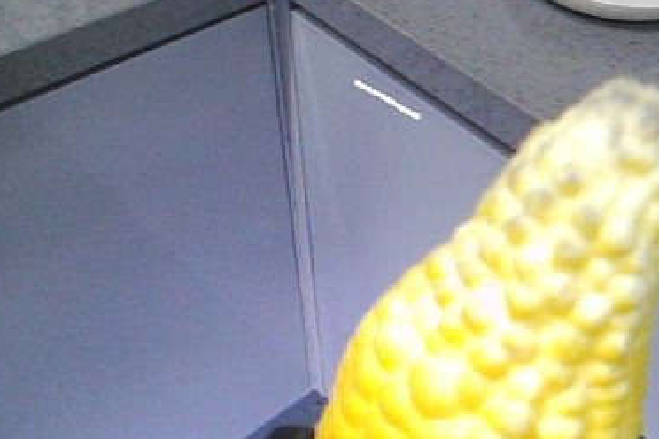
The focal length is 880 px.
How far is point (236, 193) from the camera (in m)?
0.955
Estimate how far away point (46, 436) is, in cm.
97.8
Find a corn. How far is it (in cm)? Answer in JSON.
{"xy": [480, 425], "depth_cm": 9.4}
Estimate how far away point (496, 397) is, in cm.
9.3
